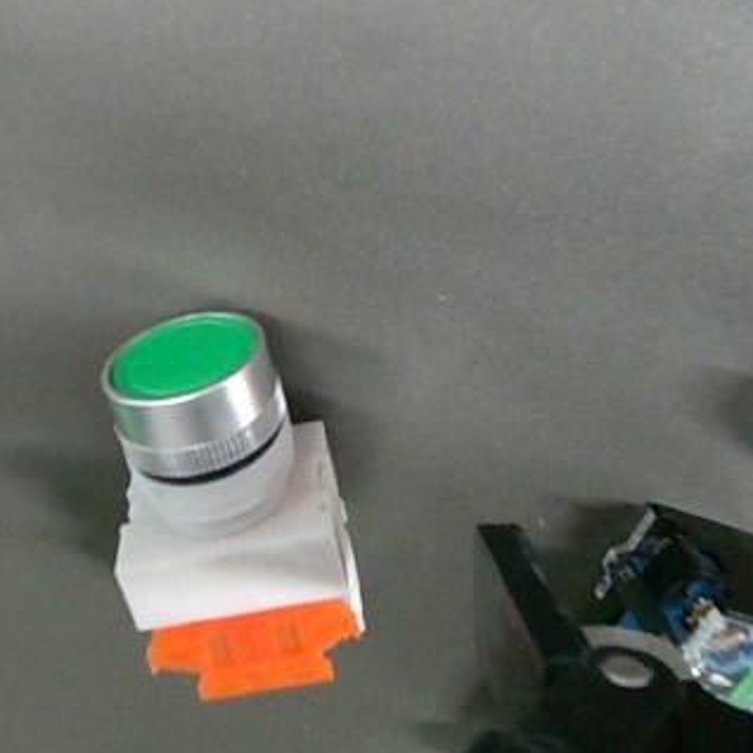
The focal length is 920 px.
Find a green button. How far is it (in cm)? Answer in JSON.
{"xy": [188, 351], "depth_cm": 14.8}
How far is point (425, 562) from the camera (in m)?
0.185
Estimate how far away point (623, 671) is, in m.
0.104
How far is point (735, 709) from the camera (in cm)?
10.5
